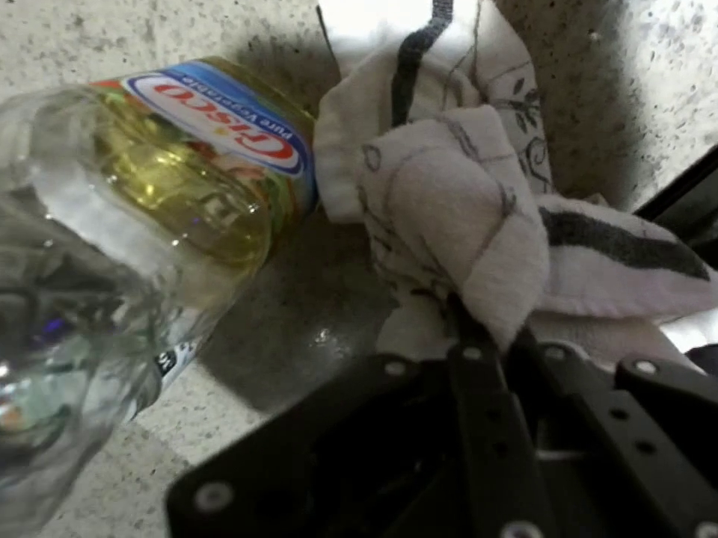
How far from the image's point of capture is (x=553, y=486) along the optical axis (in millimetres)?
87

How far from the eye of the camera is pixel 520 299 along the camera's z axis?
140 mm

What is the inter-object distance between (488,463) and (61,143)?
0.16 metres

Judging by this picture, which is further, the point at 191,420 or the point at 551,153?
the point at 191,420

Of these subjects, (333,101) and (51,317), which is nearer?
(51,317)

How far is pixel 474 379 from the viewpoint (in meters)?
0.11

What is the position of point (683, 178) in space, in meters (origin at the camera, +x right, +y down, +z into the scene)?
(0.167, -0.047, 0.275)

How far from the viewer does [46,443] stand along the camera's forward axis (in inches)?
5.15

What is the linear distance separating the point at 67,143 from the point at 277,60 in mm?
156

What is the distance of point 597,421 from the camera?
94 millimetres

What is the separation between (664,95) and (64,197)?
26.5 cm

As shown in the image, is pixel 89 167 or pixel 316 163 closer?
pixel 89 167

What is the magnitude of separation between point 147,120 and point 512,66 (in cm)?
16.5

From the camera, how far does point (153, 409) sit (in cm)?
45.4

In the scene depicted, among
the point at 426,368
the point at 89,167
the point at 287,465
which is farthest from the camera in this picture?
the point at 89,167

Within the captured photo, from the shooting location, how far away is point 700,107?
10.35 inches

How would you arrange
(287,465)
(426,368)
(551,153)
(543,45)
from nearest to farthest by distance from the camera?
(287,465)
(426,368)
(543,45)
(551,153)

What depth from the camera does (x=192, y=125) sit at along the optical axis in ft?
0.74

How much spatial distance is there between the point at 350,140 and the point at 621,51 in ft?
0.45

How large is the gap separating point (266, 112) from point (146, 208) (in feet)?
0.36

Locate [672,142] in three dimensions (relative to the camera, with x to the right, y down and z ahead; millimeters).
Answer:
(159, -64, 273)

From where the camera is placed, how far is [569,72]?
0.27 m

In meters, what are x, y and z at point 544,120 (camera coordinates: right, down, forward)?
(0.097, -0.078, 0.284)
